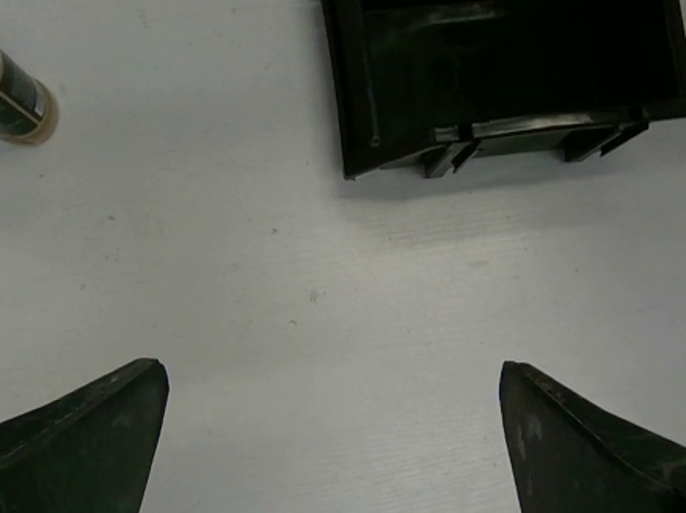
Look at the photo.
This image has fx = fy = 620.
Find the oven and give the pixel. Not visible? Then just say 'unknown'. unknown
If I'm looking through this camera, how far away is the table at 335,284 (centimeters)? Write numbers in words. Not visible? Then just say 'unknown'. Thirty-seven centimetres.
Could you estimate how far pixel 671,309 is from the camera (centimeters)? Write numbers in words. Thirty-eight centimetres.
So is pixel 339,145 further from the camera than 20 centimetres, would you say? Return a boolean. True
